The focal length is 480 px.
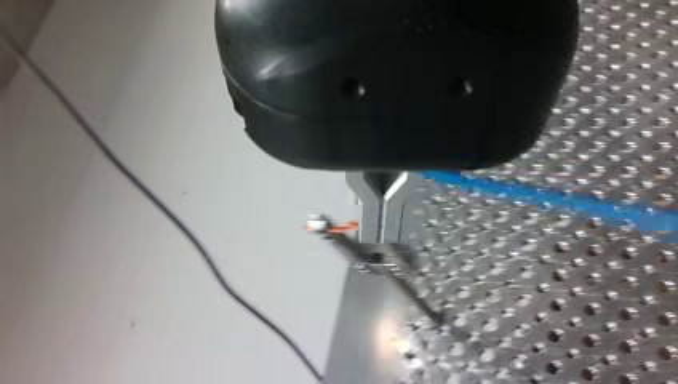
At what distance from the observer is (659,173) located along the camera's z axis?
1.083ft

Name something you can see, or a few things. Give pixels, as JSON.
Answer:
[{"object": "blue cable", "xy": [560, 199]}]

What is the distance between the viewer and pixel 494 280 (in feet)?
1.11

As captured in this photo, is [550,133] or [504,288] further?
[550,133]

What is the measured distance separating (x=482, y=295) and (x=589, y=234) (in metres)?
0.08

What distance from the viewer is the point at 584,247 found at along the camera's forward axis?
32.6 centimetres

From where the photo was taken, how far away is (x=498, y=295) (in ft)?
1.09

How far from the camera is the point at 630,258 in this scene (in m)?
0.32

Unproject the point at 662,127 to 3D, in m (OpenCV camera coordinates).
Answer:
(0.224, -0.056, 0.343)

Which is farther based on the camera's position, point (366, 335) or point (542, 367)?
point (366, 335)

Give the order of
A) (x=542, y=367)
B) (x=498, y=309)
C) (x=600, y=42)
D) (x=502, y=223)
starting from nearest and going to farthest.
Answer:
(x=542, y=367), (x=498, y=309), (x=502, y=223), (x=600, y=42)

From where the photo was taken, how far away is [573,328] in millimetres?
309

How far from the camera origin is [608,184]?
13.24 inches

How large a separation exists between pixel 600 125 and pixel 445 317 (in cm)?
18.1

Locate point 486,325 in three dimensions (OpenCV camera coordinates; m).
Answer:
(0.096, 0.080, 0.329)

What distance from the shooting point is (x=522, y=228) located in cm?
34.6

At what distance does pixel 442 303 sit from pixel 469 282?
0.02 meters

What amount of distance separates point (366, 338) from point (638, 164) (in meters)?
0.23
